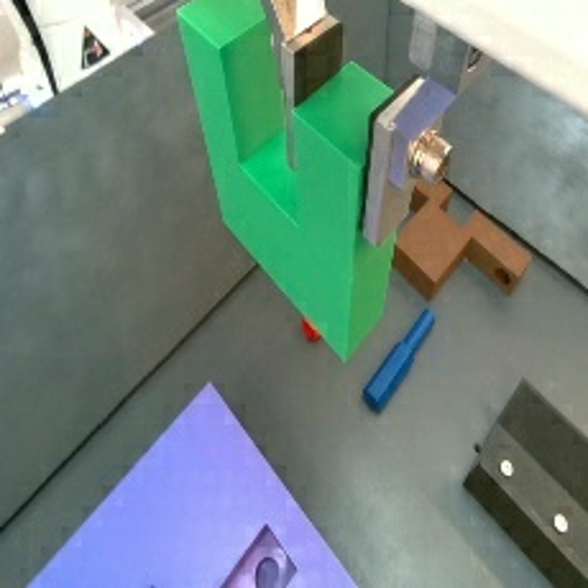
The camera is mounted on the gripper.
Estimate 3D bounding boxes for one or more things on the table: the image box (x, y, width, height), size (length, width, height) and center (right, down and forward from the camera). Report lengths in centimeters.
brown plastic block: [465, 212, 67, 82]; [7.2, 3.5, 2.8]; [22.6, -4.1, 44.2] cm

